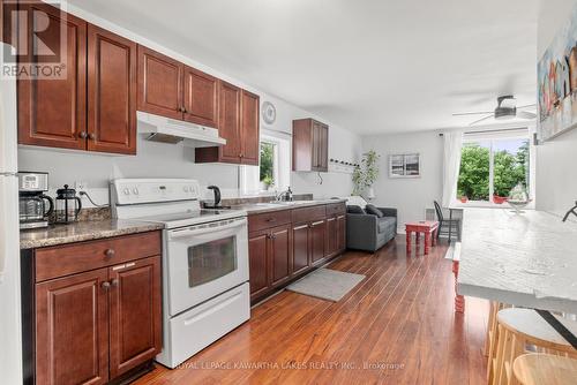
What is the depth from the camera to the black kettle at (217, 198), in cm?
295.8
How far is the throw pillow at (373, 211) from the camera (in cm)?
570.3
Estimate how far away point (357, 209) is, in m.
5.27
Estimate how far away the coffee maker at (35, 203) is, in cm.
164.7
